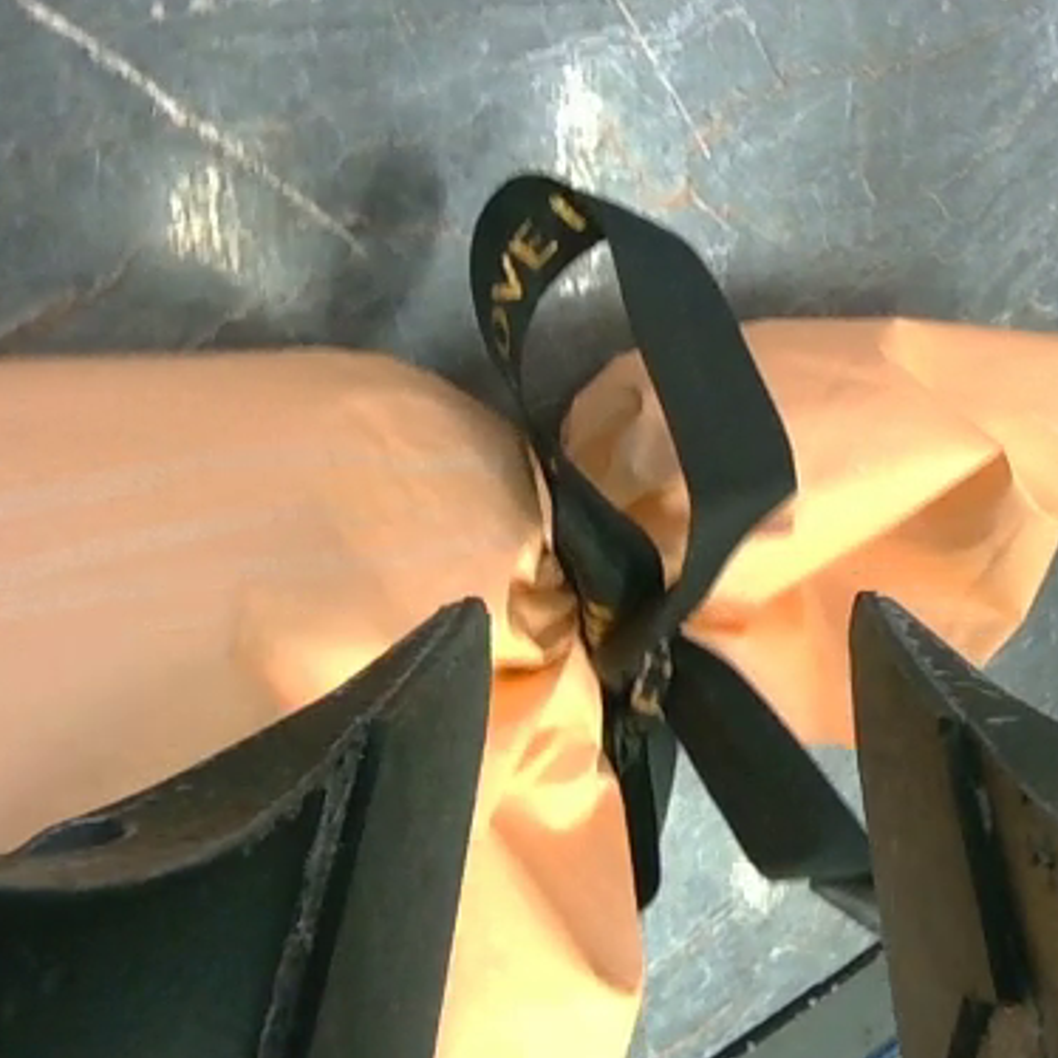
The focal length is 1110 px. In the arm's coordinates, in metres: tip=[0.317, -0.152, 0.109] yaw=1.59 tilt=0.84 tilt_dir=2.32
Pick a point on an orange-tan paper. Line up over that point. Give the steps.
Orange-tan paper: pixel (52, 578)
Going straight down, the gripper lands at: (452, 497)
Offset right in the picture ≈ -0.065 m
Offset up in the picture ≈ 0.011 m (measured in the arm's xy plane; from this camera angle, the point appears below the landing spot)
Picture right, in the arm's axes = (cos(yaw), sin(yaw)) = (cos(1.59), sin(1.59)) = (-0.019, 1.000)
Picture up, in the arm's axes = (-sin(yaw), cos(yaw)) = (-1.000, -0.019)
Move = offset right · picture right + offset up · picture up = -0.065 · (-0.019, 1.000) + 0.011 · (-1.000, -0.019) = (-0.010, -0.065) m
Target = tip + move = (0.317, -0.152) + (-0.010, -0.065) = (0.307, -0.217) m
Distance to move = √((-0.010)² + (-0.065)²) = 0.066 m
Lined up to begin with (within 0.02 m)? 0.066 ≥ 0.02, so no
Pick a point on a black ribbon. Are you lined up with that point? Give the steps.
Black ribbon: pixel (674, 697)
Going straight down, the gripper lands at: (452, 497)
Offset right in the picture ≈ 0.042 m
Offset up in the picture ≈ -0.053 m
Picture right, in the arm's axes = (cos(yaw), sin(yaw)) = (cos(1.59), sin(1.59)) = (-0.019, 1.000)
Picture up, in the arm's axes = (-sin(yaw), cos(yaw)) = (-1.000, -0.019)
Move = offset right · picture right + offset up · picture up = 0.042 · (-0.019, 1.000) + (-0.053) · (-1.000, -0.019) = (0.052, 0.043) m
Target = tip + move = (0.317, -0.152) + (0.052, 0.043) = (0.369, -0.109) m
Distance to move = √(0.052² + 0.043²) = 0.067 m
Lined up (within 0.02 m)? 0.067 ≥ 0.02, so no
